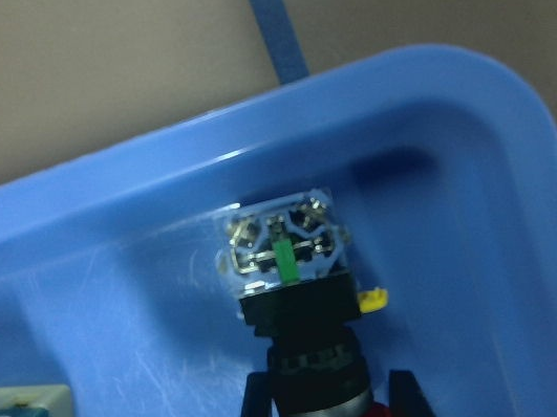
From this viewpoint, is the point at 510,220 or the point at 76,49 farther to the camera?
the point at 76,49

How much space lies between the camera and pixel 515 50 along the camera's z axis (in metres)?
0.157

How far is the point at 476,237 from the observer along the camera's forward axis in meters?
0.153

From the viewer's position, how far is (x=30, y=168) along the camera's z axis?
17.0 centimetres

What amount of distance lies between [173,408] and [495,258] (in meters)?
0.121

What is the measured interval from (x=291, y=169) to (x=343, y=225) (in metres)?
0.026

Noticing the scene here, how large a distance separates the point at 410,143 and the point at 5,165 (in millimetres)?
137

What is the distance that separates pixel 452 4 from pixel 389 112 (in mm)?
51

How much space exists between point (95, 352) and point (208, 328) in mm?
41

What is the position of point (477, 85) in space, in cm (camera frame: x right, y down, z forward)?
(5.4, -3.3, 13.0)

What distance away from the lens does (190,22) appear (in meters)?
0.162

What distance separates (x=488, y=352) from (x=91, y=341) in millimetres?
137

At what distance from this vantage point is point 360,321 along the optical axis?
16.4 centimetres

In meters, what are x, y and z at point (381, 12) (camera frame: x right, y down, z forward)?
(0.033, -0.064, 0.158)

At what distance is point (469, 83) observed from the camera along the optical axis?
13.0 cm

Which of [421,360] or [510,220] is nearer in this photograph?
[510,220]

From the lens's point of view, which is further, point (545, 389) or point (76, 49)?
point (76, 49)

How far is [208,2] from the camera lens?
0.161 m

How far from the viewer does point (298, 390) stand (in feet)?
0.443

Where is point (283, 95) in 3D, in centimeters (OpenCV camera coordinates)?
(0.2, -3.2, 13.8)

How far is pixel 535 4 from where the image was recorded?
155 mm
